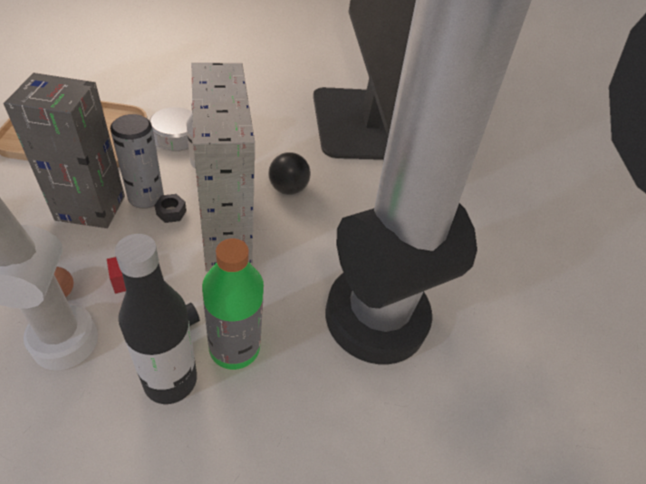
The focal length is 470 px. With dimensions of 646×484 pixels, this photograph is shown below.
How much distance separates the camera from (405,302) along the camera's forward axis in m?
0.521

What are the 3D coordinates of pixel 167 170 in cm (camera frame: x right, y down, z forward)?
(-25.3, -11.5, 74.9)

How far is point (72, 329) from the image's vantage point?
50.4 centimetres

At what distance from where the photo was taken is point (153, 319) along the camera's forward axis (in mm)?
395

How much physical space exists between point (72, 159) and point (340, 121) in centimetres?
48.5

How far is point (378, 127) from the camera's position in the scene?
0.881 m

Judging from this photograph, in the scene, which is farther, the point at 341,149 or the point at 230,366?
the point at 341,149

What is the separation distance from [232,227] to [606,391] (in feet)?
1.661

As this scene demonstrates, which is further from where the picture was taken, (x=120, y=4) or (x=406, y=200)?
(x=120, y=4)

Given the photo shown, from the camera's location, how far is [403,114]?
1.249ft

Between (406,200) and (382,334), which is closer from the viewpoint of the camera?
(406,200)

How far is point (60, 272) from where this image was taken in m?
0.554

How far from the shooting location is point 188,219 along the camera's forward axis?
687 millimetres

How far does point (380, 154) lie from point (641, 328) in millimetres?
469

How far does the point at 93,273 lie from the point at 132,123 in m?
0.203

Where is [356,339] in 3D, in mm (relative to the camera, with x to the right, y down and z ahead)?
(40, 115, 553)

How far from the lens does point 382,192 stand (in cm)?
44.2
